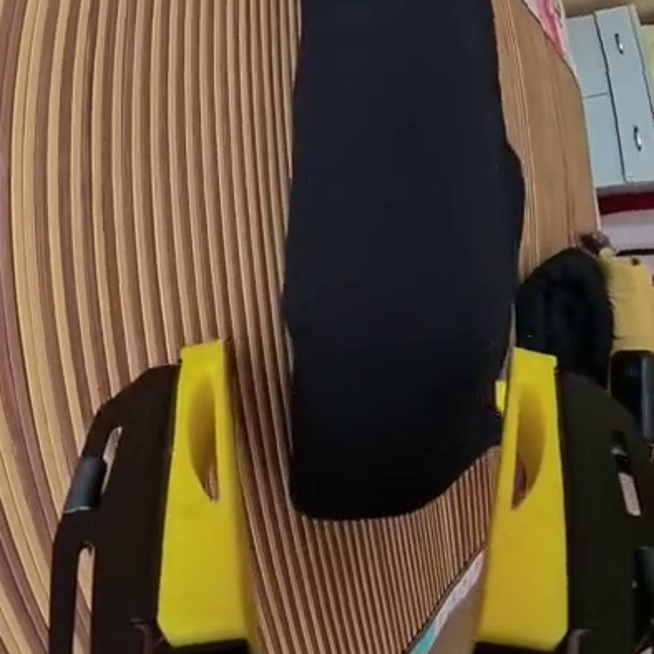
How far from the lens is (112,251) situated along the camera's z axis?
0.177 m

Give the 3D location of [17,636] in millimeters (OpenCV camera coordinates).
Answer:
(-118, 111, 128)

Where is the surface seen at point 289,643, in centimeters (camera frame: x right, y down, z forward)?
(-2.5, 18.0, 23.1)

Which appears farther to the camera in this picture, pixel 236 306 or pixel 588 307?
pixel 588 307

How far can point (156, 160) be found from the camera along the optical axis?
19.3 centimetres

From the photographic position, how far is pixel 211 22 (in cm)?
21.9

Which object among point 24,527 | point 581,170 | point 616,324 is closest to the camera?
point 24,527

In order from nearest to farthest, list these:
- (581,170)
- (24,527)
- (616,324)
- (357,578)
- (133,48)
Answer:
(24,527), (133,48), (357,578), (616,324), (581,170)

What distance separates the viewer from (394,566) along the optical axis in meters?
0.322

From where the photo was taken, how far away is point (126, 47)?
180 mm

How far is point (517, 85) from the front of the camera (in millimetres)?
718

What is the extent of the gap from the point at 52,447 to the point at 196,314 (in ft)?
0.275

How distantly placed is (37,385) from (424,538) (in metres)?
0.320

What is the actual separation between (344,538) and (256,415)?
11.1 centimetres

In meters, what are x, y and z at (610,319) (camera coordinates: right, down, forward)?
(0.391, -0.014, 0.573)

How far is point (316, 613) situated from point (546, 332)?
51.3 centimetres

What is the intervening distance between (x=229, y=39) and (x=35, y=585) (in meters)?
0.271

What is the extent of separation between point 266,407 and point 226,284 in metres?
0.064

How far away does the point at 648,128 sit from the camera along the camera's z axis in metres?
1.978

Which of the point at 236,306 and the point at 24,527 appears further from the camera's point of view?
the point at 236,306

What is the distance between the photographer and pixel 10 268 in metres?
0.146

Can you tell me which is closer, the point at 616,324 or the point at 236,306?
the point at 236,306

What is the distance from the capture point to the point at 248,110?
0.769 feet
